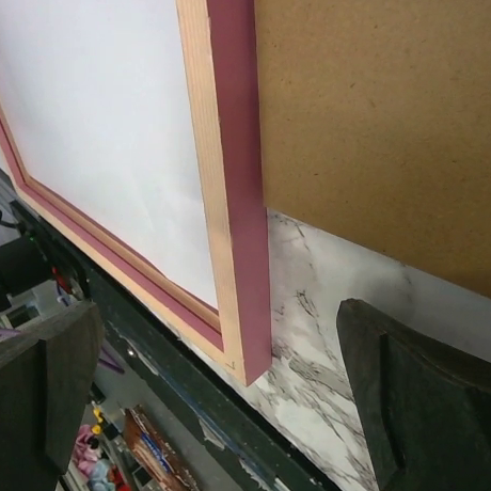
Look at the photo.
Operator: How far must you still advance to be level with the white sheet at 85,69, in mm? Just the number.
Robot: 150
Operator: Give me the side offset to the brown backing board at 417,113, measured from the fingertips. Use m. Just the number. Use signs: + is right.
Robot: +0.052
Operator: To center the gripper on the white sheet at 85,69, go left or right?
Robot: left
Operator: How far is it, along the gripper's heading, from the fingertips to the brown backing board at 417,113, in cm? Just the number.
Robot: 1.3
